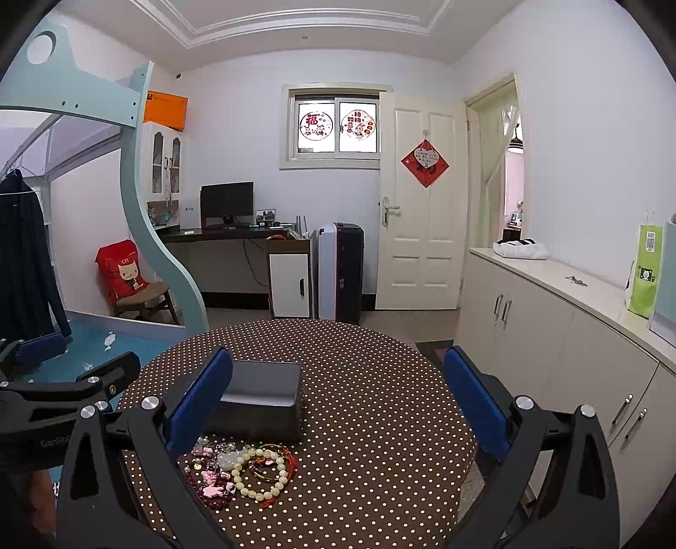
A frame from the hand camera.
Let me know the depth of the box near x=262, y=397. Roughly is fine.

0.3 meters.

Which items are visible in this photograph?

Visible items include a dark box, beaded bracelets, a round table, a computer monitor, a suitcase, white cabinets, and a door with a red decoration.

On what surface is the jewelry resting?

A brown, white-dotted tablecloth.

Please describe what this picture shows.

The picture shows a room in which two dark gripper arms with blue pads extend over a round table holding a dark box and a pile of beaded jewelry, with a desk and a door in the background.

